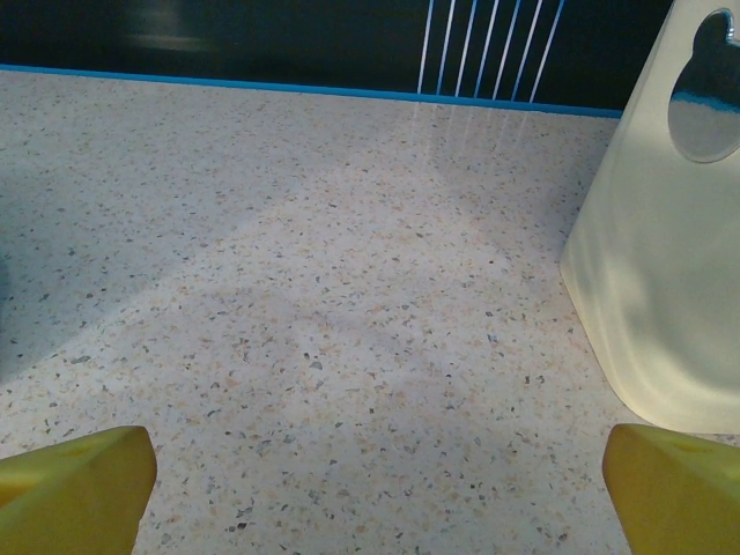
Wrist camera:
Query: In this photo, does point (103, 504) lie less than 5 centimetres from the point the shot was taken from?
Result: No.
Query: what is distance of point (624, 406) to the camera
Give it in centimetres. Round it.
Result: It's roughly 20 centimetres from the lens.
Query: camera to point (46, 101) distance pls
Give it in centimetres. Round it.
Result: The camera is 35 centimetres from point (46, 101).
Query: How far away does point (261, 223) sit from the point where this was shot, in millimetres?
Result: Point (261, 223) sits about 266 millimetres away.
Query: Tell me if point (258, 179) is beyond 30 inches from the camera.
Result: No.
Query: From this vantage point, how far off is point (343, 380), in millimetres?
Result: 196 millimetres.
